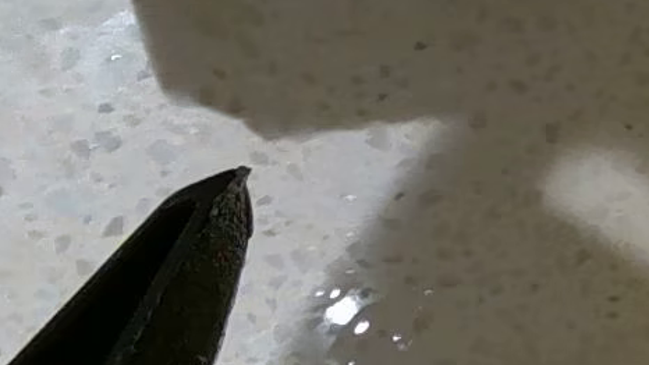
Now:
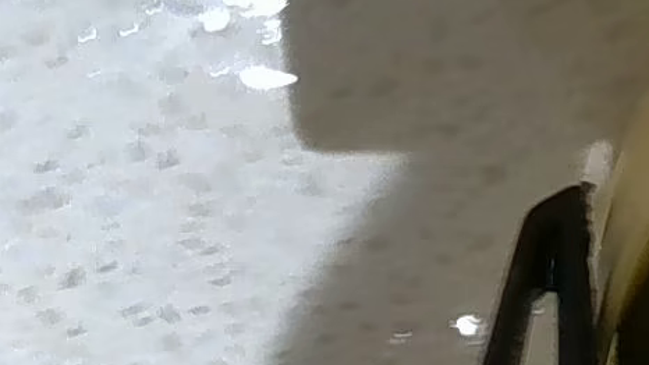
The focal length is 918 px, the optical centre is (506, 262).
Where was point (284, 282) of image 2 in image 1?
[329, 234]
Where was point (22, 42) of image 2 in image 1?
out of view
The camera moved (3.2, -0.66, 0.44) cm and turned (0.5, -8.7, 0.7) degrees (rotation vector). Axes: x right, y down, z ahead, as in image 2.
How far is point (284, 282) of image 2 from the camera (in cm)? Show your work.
Same point in image 1: (329, 234)
Lens distortion: small
Corrected for the turn = (329, 234) rotated by (-0.5, 8.7, -0.7) degrees = (470, 244)
Shift in x = 470 − 284 = 186 px
Pixels from centre = 470 − 506 = -36 px
Depth = (focal length × move right − pixels from centre × move ahead) / shift = (918 × 3.2 − (-36) × 0.44) / 186 = (2937.6 − (-15.84)) / 186 = 2953.44 / 186 = 15.9 cm
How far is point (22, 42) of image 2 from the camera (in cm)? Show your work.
Same point in image 1: out of view, so can't triangulate
Estimated depth ≈ 13.0 cm
